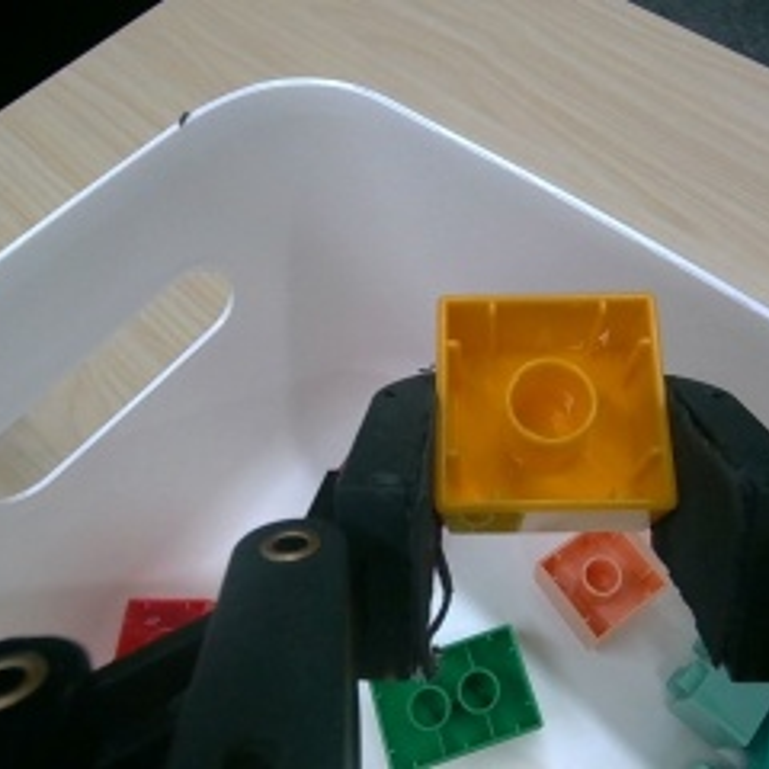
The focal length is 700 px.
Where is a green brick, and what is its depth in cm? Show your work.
Pixel: (456, 703)
Opposite edges: (378, 726), (527, 676)
Apparent span = √((527 - 378)² + (726 - 676)²) = 157 px
Actual span ≈ 4.8 cm
Depth = focal length · actual span / apparent span = 700 · 4.8 / 157 = 21.4 cm
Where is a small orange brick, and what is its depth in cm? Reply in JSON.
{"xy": [597, 581], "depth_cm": 23.3}
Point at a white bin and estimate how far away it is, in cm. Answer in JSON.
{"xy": [49, 344], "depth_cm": 16.5}
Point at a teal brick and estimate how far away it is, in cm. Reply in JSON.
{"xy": [722, 706], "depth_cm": 20.1}
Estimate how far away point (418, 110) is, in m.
0.367
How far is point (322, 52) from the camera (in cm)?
39.0
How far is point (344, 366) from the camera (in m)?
0.267
